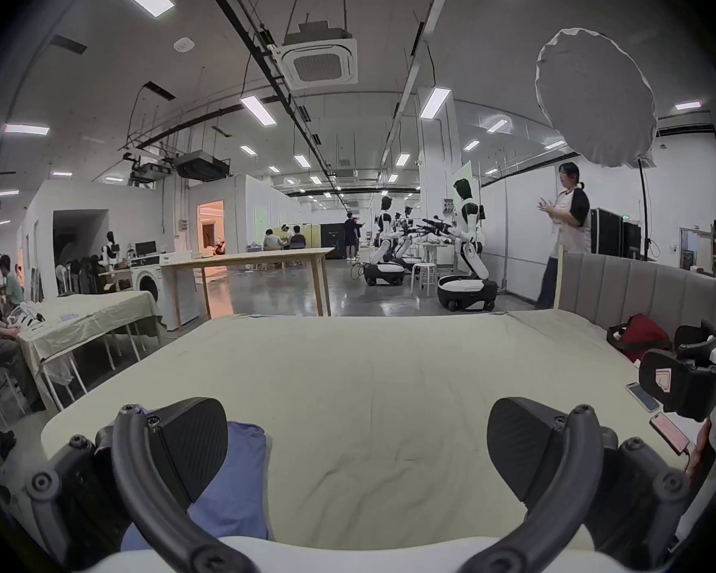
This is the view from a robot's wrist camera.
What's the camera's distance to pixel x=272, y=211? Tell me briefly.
7366 millimetres from the camera.

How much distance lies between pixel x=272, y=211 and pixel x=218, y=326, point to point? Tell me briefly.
About 7300 millimetres, straight-line.

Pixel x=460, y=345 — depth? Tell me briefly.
770 millimetres or so.

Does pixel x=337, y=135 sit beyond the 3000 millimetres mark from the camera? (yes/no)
yes

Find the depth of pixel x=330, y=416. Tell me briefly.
Depth: 457 millimetres.

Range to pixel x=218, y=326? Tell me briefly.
Around 996 millimetres.

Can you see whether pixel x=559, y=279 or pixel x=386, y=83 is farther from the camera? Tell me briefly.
Pixel x=386, y=83, I'd say.

